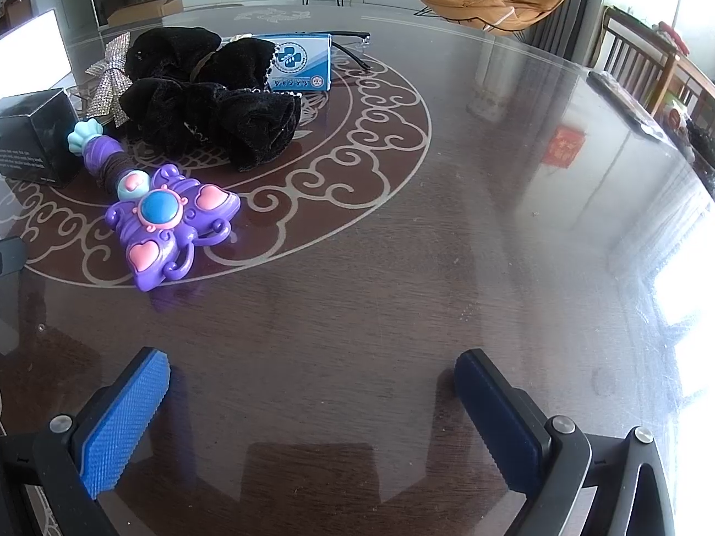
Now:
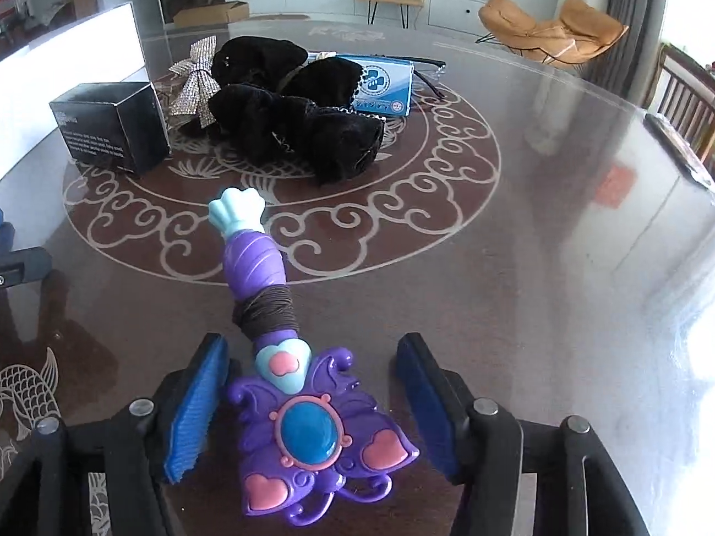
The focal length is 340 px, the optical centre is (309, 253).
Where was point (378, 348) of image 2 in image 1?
[303, 336]
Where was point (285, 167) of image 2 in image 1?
[202, 157]
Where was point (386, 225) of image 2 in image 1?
[306, 204]
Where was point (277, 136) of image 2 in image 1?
[189, 125]
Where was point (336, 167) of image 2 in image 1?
[248, 149]
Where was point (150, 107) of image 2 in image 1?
[67, 113]
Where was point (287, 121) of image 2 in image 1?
[199, 110]
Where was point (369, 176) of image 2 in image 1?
[288, 155]
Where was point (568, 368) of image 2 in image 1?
[522, 337]
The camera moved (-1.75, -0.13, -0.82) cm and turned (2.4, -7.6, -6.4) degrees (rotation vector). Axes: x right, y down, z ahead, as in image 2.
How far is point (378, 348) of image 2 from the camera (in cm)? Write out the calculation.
Match in image 1: (303, 336)
Lens distortion: small
Without the rotation = (303, 336) rotated by (-2.4, 7.6, 6.4) degrees = (338, 353)
Parallax in x = 338 - 378 = -40 px
Pixels from centre = 338 - 309 = 29 px
Depth = (focal length * move right - pixels from centre * move ahead) / parallax = (340 * (-1.75) - 29 * (-0.82)) / (-40) = (-595 - (-23.78)) / (-40) = -571.22 / (-40) = 14.3 cm
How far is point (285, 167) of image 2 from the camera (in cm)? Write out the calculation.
Match in image 1: (202, 157)
Lens distortion: too large to triangulate
Depth: about 21.0 cm
